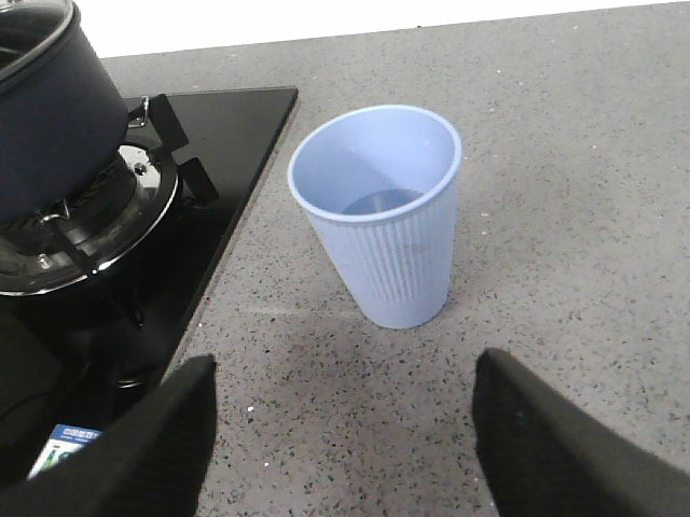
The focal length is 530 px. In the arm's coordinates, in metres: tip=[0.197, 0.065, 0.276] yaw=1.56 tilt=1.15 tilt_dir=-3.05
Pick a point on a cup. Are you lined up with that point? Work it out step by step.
Cup: at (372, 178)
Spot straight below the gripper: below the image
Error right in the image: about -0.003 m
Error up in the image: about 0.171 m
Image right, in the arm's axes = (cos(yaw), sin(yaw)) = (cos(1.56), sin(1.56)) = (0.011, 1.000)
Image up, in the arm's axes = (-sin(yaw), cos(yaw)) = (-1.000, 0.011)
Move = error right * image right + error up * image up = -0.003 * (0.011, 1.000) + 0.171 * (-1.000, 0.011) = (-0.171, -0.001) m
New position = tip + move = (0.197, 0.065) + (-0.171, -0.001) = (0.026, 0.064) m
Distance to move = sqrt((-0.171)^2 + (-0.001)^2) = 0.171 m
Lined up (within 0.02 m)? 0.171 >= 0.02, so no
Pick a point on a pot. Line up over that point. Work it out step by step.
Pot: at (63, 110)
Spot straight below the gripper: below the image
Error right in the image: about -0.183 m
Error up in the image: about 0.236 m
Image right, in the arm's axes = (cos(yaw), sin(yaw)) = (cos(1.56), sin(1.56)) = (0.011, 1.000)
Image up, in the arm's axes = (-sin(yaw), cos(yaw)) = (-1.000, 0.011)
Move = error right * image right + error up * image up = -0.183 * (0.011, 1.000) + 0.236 * (-1.000, 0.011) = (-0.238, -0.180) m
New position = tip + move = (0.197, 0.065) + (-0.238, -0.180) = (-0.041, -0.115) m
Distance to move = sqrt((-0.238)^2 + (-0.180)^2) = 0.298 m
Lined up already (within 0.02 m)? 0.298 >= 0.02, so no
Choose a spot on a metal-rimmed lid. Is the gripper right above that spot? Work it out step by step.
Metal-rimmed lid: at (32, 24)
Spot straight below the gripper: below the image
Error right in the image: about -0.218 m
Error up in the image: about 0.319 m
Image right, in the arm's axes = (cos(yaw), sin(yaw)) = (cos(1.56), sin(1.56)) = (0.011, 1.000)
Image up, in the arm's axes = (-sin(yaw), cos(yaw)) = (-1.000, 0.011)
Move = error right * image right + error up * image up = -0.218 * (0.011, 1.000) + 0.319 * (-1.000, 0.011) = (-0.321, -0.214) m
New position = tip + move = (0.197, 0.065) + (-0.321, -0.214) = (-0.124, -0.149) m
Distance to move = sqrt((-0.321)^2 + (-0.214)^2) = 0.386 m
Lined up (within 0.02 m)? 0.386 >= 0.02, so no
